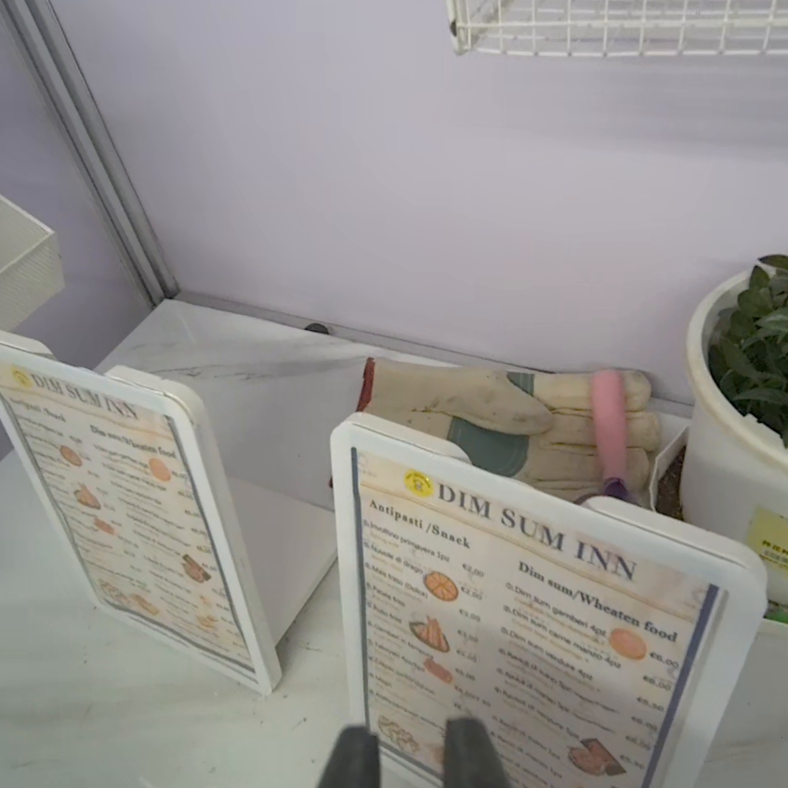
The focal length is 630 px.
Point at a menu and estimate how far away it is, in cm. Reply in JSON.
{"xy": [529, 627], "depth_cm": 25.5}
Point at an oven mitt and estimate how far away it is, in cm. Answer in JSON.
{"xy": [517, 418], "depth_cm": 49.8}
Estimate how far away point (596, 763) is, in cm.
26.8
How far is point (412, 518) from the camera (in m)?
0.263
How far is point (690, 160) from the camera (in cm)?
40.6
